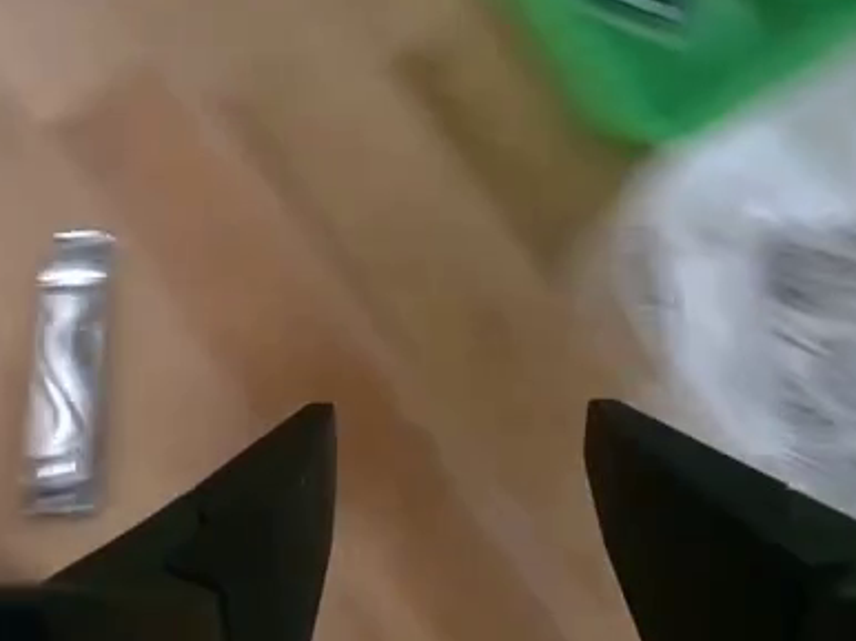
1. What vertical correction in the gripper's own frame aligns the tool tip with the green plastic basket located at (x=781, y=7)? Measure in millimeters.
64 mm up
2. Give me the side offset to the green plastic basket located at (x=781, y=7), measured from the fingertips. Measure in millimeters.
103 mm right
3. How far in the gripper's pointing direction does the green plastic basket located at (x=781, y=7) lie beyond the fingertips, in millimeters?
136 mm
